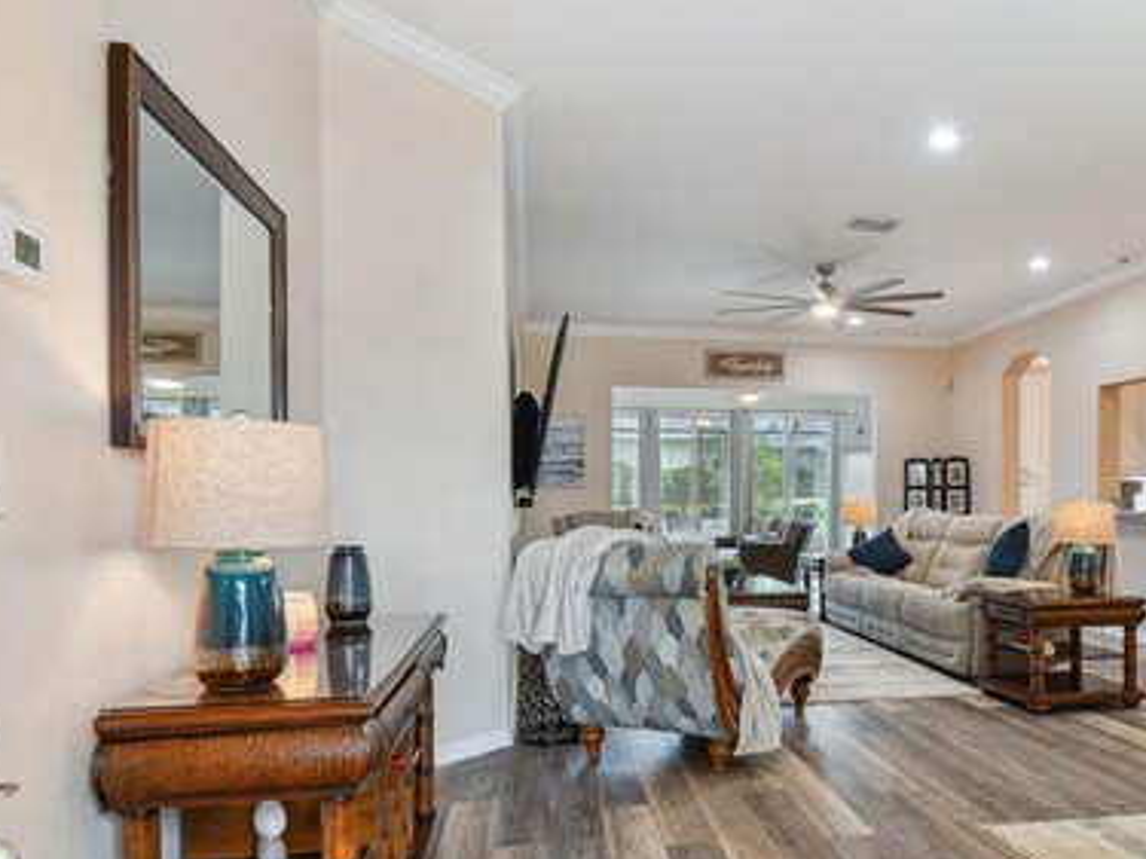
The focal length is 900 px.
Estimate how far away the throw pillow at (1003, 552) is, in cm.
573.4
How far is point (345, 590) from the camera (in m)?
2.680
